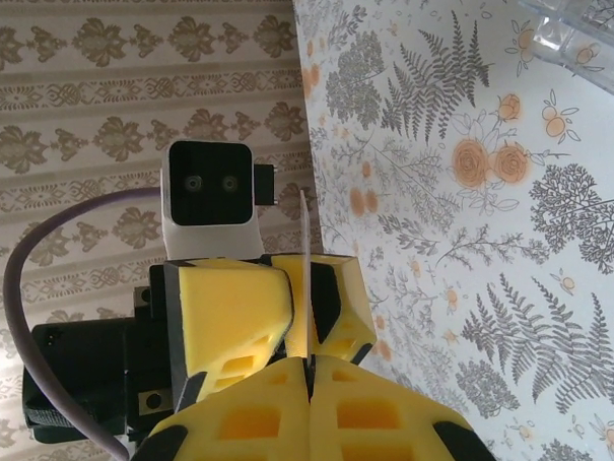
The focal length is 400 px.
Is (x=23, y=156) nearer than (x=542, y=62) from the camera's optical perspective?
No

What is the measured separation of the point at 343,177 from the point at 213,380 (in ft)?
1.497

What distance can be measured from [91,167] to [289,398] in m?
0.635

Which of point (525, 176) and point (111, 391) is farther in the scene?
point (525, 176)

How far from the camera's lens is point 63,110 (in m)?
0.576

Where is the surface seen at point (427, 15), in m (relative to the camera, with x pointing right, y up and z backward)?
(0.104, 0.184, -0.335)

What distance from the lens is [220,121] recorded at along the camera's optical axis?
0.657 m

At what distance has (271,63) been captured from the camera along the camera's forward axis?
0.671m

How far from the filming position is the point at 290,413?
66 mm

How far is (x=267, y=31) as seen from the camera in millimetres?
660

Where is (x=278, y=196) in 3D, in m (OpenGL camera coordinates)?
(-0.051, 0.061, -0.711)

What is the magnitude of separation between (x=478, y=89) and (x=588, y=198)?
11.4cm

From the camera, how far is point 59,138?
1.900 ft

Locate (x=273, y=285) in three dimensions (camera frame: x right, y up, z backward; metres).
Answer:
(-0.010, -0.016, -0.116)

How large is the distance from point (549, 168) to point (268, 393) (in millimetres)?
259

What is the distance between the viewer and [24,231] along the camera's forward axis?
58.2 centimetres

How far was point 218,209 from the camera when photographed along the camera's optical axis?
198 mm

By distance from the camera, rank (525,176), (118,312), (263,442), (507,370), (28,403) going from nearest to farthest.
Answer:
(263,442) < (28,403) < (525,176) < (507,370) < (118,312)

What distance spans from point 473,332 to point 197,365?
310 mm

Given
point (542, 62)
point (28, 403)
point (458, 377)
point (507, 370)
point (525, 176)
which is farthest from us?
point (458, 377)

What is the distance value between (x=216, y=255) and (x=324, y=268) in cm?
8.9

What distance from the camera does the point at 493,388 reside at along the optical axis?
0.349 meters
